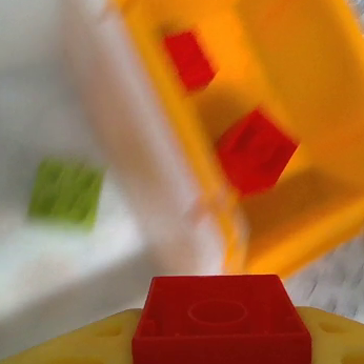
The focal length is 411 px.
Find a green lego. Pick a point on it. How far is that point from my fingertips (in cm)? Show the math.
Where the fingertips would meet: at (219, 328), depth ≈ 9.4 cm
Green lego: at (67, 190), depth ≈ 19.8 cm
Forward = object depth - fingertip depth = 19.8 - 9.4 = 10.4 cm
Right of the fingertips ≈ -7.2 cm
Down from the fingertips ≈ -2.8 cm
Total distance = √(forward² + right² + down²) = √(10.4² + (-7.2)² + (-2.8)²) = 13.0 cm
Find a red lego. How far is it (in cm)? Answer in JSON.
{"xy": [222, 345], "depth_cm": 6.5}
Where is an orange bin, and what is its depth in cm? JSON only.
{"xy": [351, 83], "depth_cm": 21.9}
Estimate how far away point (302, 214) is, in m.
0.263
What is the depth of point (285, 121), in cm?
27.3
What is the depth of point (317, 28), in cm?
22.3
